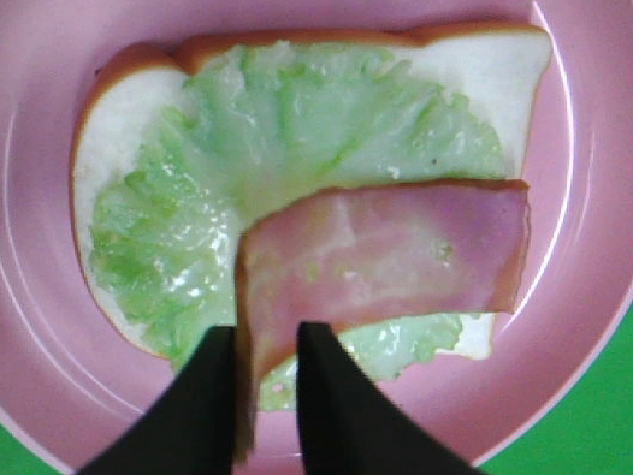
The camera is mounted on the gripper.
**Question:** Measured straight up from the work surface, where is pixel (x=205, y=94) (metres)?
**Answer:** 0.025

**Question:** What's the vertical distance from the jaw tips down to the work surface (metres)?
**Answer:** 0.076

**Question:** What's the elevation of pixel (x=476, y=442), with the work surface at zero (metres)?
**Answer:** 0.027

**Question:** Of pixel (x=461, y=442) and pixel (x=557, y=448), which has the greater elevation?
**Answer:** pixel (x=461, y=442)

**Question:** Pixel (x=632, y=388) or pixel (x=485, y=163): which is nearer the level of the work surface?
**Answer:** pixel (x=632, y=388)

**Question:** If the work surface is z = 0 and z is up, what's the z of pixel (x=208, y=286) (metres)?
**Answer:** 0.026

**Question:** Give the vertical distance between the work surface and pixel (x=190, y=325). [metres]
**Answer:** 0.026

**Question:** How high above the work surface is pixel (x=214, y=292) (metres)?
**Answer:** 0.026

